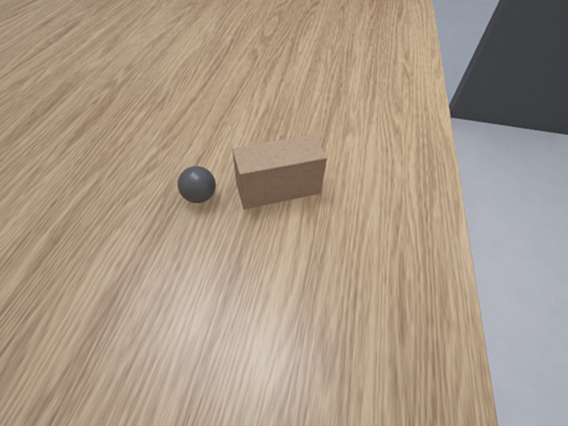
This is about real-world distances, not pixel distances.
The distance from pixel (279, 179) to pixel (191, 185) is 9.5 centimeters.
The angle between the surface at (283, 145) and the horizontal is 0°.
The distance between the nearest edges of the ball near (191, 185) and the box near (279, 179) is 2.4 centimeters.
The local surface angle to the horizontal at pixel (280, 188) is 90°.
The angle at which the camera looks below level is 52°.
